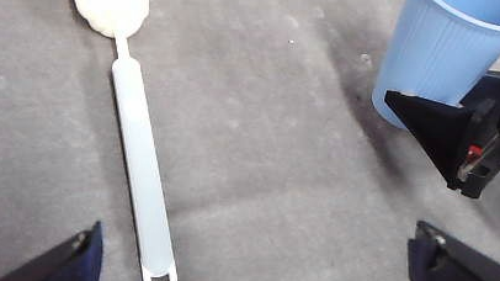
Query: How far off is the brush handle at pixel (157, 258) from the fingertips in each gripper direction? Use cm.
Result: 5.8 centimeters left, 11.2 centimeters down and 16.2 centimeters forward
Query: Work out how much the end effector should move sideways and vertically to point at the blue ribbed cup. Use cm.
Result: 12.3 centimeters right and 1.6 centimeters up
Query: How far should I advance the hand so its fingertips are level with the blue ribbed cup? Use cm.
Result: about 22.8 centimeters
